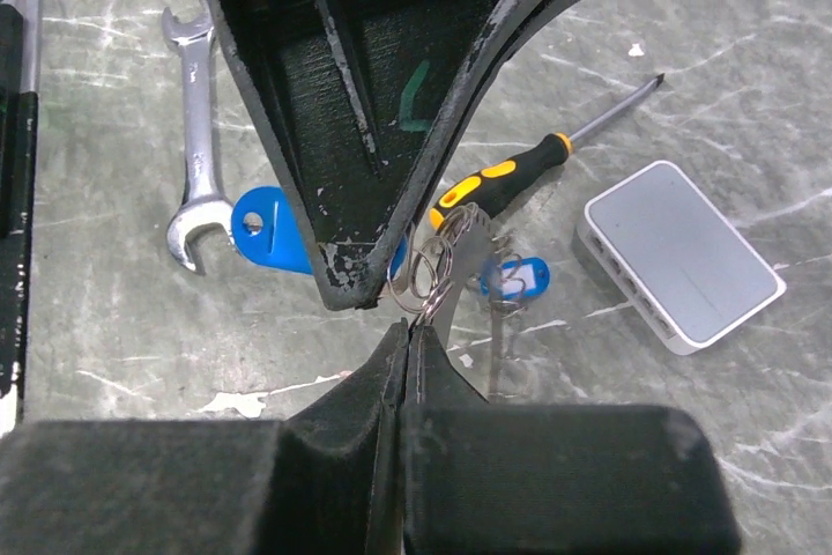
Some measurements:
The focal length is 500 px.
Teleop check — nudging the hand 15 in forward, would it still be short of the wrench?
No.
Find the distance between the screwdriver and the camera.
11.7 in.
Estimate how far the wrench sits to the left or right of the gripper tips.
5.5 in to the left.
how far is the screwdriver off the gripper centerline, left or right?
1.5 in to the right.
